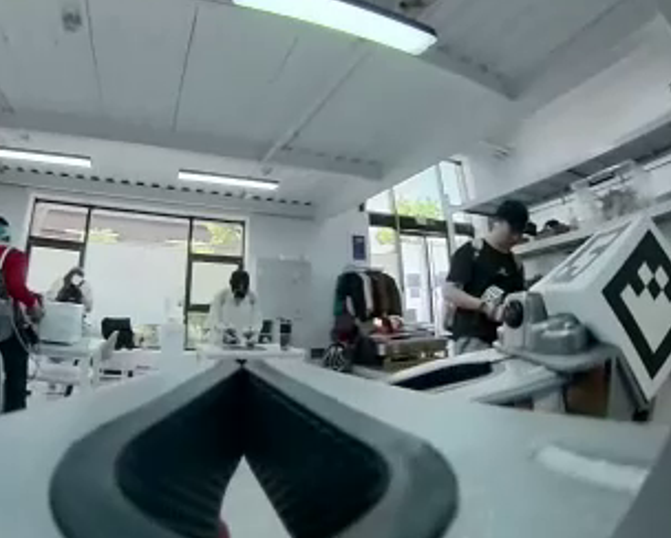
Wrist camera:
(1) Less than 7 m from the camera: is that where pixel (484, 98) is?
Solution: Yes.
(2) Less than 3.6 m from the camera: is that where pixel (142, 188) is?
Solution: No.
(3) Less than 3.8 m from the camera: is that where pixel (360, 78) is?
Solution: Yes.
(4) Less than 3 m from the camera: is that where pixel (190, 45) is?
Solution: Yes.
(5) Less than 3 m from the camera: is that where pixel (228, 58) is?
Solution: Yes.
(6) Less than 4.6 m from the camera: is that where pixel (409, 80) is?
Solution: Yes.
